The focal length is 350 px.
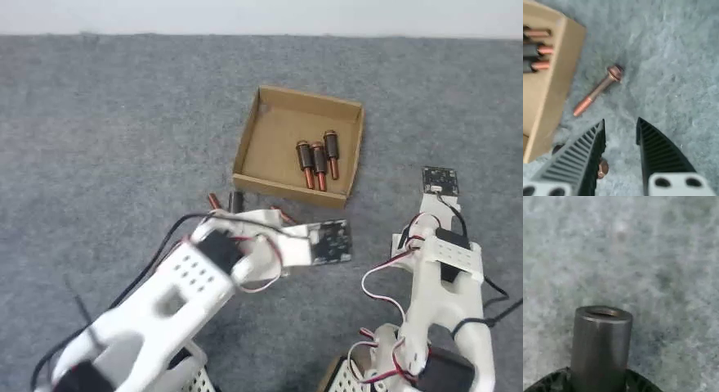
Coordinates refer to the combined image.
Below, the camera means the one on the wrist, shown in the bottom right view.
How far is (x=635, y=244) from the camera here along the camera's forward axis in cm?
11.9

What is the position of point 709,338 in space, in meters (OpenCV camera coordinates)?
(0.031, 0.016, 0.125)

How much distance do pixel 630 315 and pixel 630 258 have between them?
0.020 meters

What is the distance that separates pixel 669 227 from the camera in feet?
0.391

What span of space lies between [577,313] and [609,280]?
1.9 centimetres

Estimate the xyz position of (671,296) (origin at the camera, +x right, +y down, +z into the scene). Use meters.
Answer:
(0.018, 0.001, 0.122)

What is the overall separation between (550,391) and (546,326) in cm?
2.5

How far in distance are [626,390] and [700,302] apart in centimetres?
4.0

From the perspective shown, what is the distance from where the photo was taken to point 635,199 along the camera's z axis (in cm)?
11.7

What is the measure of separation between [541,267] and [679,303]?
0.049m

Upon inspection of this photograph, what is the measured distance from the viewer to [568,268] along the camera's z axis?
0.391ft

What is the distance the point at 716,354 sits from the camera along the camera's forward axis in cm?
12.6

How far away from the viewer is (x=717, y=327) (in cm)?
12.5

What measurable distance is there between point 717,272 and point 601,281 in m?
0.040

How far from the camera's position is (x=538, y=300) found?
12.0 centimetres

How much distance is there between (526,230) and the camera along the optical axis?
0.384ft

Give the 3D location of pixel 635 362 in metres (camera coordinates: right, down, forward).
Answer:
(0.005, 0.025, 0.125)

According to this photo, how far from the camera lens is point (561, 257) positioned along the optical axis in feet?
0.389
